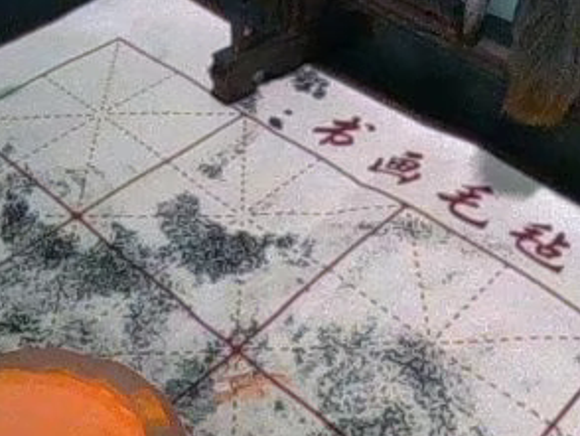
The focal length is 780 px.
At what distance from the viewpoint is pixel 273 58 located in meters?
0.389

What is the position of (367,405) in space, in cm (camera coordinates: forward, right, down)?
(26.3, 2.7, 6.4)

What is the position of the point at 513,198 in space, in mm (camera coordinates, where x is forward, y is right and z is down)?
(331, 96, -8)

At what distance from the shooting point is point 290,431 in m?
0.257

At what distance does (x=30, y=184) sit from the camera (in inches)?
13.64

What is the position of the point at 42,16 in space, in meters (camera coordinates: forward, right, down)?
(0.446, -0.141, -0.115)

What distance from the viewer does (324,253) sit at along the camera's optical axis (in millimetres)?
311

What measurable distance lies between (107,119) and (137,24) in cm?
8.6

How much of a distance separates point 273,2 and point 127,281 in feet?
0.506

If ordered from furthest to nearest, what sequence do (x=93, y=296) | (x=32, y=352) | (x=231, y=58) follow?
(x=231, y=58) → (x=93, y=296) → (x=32, y=352)

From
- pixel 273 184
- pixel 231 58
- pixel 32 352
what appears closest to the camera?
pixel 32 352

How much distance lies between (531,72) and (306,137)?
0.417 ft

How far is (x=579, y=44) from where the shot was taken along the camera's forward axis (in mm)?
248

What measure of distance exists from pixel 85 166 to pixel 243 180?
73 mm

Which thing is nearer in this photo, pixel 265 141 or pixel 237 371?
pixel 237 371

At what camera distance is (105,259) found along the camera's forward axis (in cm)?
31.4

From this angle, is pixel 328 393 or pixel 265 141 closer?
pixel 328 393

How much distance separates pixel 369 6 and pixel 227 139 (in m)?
0.088

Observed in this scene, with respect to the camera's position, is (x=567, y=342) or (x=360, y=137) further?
(x=360, y=137)

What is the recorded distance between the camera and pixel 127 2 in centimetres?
45.5

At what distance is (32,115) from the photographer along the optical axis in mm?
382

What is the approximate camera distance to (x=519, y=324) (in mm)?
284

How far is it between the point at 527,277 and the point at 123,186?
175 millimetres
